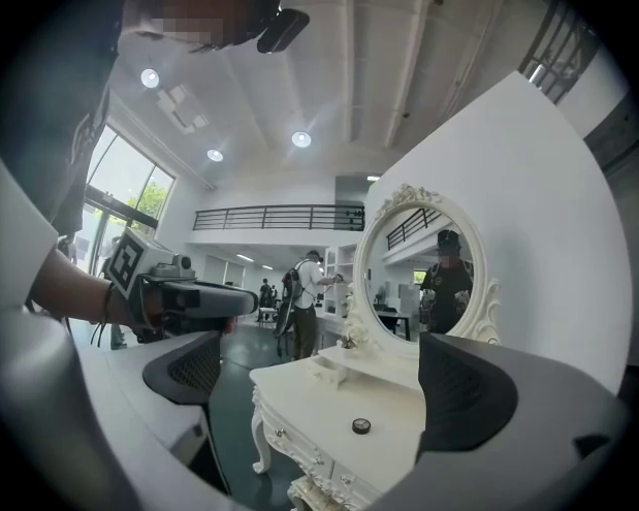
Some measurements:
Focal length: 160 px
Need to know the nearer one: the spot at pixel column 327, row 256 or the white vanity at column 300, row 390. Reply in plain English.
Going with the white vanity at column 300, row 390.
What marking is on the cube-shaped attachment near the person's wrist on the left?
A black-and-white square marker pattern
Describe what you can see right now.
Between my gripper's jaws I see an ornate white dressing table with an oval mirror and a small round dark object on top, in a bright, high-ceilinged room with people in the background.
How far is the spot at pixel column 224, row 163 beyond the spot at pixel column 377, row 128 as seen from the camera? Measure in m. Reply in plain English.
About 0.80 metres.
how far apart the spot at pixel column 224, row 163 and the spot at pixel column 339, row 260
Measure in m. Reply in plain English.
About 5.29 metres, straight-line.
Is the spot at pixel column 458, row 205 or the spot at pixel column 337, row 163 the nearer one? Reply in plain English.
Closer: the spot at pixel column 458, row 205
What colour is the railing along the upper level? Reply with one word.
Black
